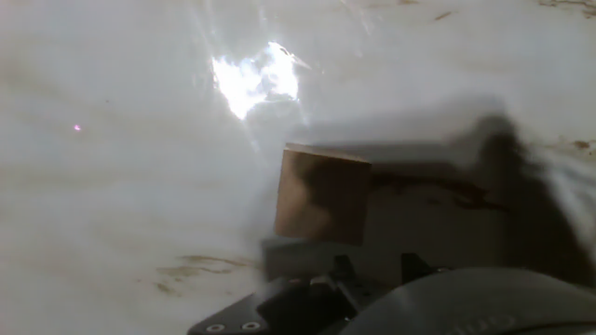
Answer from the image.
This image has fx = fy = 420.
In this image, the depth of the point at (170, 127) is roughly 271 millimeters.
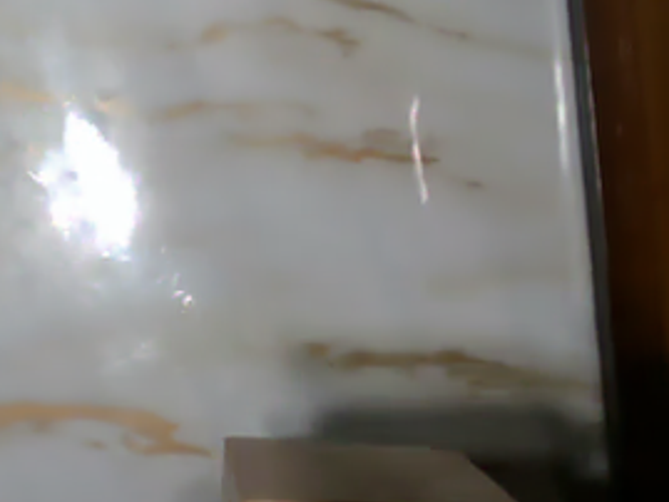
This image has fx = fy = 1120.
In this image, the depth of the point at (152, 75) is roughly 481 millimeters.
